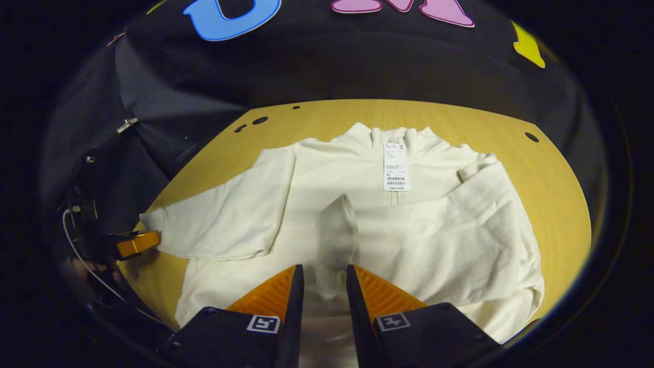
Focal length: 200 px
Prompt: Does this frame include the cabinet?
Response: No

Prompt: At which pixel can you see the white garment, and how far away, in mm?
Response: (428, 246), 175 millimeters

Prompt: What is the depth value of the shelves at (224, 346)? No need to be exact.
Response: Not in the image

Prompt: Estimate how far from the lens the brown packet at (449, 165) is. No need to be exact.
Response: No brown packet in this image

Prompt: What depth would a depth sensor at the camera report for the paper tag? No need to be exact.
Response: 290 millimeters

